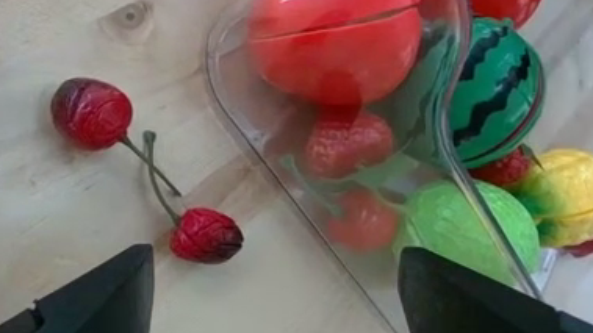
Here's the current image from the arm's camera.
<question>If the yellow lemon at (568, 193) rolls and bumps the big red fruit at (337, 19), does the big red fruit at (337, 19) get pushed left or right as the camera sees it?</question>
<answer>Left</answer>
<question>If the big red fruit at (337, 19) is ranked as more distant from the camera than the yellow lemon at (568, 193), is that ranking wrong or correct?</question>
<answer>Wrong</answer>
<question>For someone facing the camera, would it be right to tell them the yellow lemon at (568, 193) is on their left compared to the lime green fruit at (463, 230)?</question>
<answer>Yes</answer>
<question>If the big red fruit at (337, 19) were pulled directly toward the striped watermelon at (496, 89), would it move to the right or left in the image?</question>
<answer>Right</answer>
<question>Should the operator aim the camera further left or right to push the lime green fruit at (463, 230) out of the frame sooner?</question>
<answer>Left</answer>
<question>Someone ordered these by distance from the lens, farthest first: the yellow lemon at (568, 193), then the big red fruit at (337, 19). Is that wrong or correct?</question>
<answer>Correct</answer>
